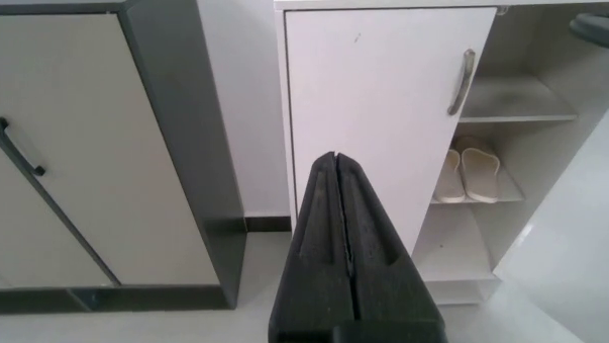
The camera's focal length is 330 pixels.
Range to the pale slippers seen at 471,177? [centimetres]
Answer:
Maybe 80.9 cm.
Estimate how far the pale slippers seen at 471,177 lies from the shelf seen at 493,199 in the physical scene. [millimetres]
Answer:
approx 74 mm
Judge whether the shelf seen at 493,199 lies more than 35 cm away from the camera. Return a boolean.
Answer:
true
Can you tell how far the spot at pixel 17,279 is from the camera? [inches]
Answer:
It's 34.1 in away.
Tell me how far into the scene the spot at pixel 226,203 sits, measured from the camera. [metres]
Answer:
Approximately 0.911 m.
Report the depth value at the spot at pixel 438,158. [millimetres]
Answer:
The camera is 584 mm from the spot at pixel 438,158.
